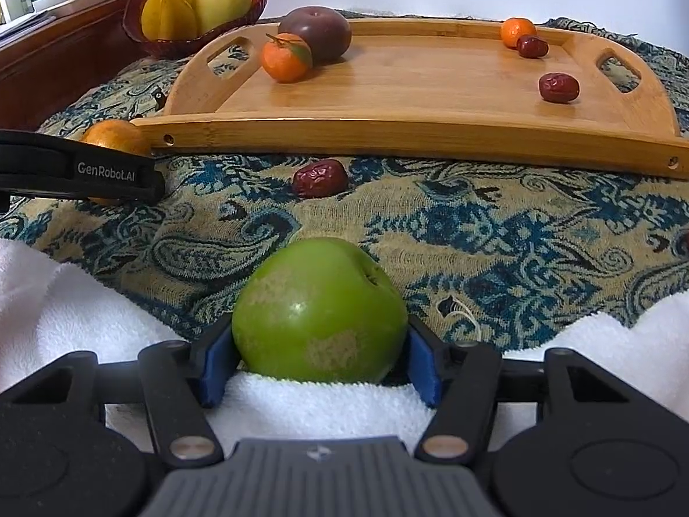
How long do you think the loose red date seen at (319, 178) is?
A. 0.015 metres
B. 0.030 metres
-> B
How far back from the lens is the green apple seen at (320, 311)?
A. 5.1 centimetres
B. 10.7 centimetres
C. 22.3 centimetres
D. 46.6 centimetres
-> B
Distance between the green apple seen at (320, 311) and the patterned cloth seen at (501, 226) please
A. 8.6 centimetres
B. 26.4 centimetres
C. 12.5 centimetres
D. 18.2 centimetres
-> C
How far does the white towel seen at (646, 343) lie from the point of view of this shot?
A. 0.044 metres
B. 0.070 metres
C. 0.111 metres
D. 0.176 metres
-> C
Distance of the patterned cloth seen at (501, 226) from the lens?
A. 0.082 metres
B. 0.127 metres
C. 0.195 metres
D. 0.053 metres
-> C
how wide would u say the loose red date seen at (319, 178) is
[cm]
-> 1.8 centimetres
